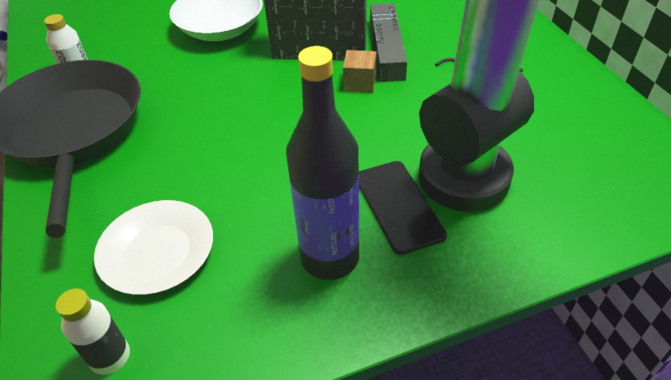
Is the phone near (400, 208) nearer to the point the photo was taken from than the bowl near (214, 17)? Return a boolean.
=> true
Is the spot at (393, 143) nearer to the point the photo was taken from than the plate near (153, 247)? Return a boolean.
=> false
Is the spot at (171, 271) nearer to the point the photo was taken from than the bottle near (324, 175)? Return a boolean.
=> false
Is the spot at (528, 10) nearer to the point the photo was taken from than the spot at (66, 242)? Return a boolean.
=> true
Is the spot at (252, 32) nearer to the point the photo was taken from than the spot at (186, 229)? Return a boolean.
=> false
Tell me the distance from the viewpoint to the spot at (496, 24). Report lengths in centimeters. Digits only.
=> 58.8
